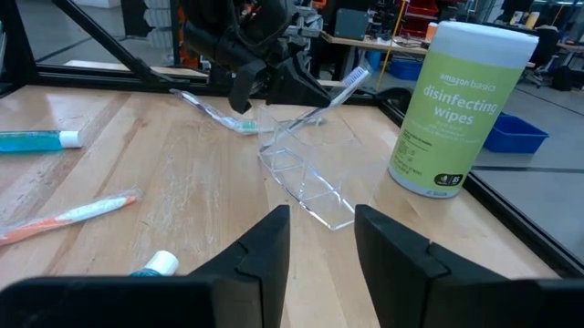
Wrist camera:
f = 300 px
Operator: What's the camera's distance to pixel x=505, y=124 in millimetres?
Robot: 2941 mm
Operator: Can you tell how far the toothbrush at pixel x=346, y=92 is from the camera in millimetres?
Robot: 361 mm
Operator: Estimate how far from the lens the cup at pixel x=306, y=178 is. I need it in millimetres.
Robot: 407 mm
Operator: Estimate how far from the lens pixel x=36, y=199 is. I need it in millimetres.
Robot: 305 mm
